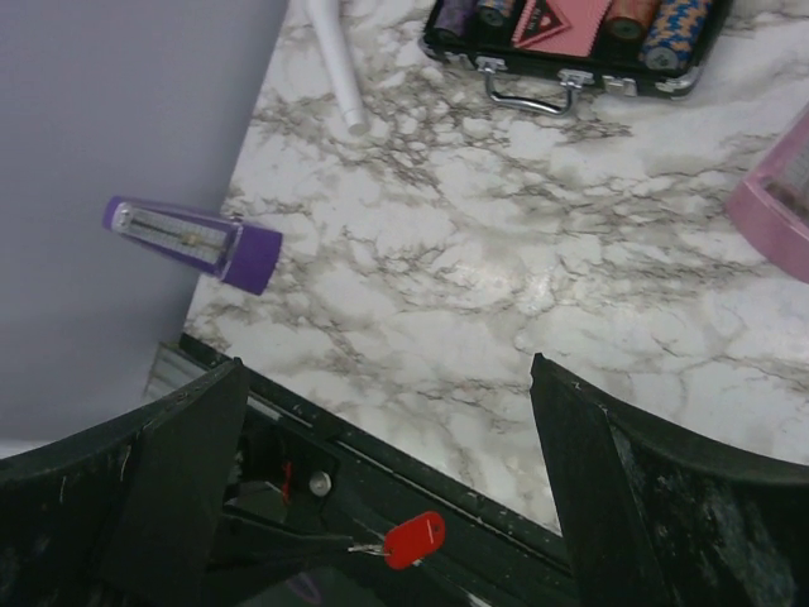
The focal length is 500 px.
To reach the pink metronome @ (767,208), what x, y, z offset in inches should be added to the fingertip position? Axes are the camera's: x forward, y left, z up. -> 7.9, -10.4, 3.5
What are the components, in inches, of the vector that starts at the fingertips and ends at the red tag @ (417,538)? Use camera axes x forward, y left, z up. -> 5.7, -0.5, -4.6
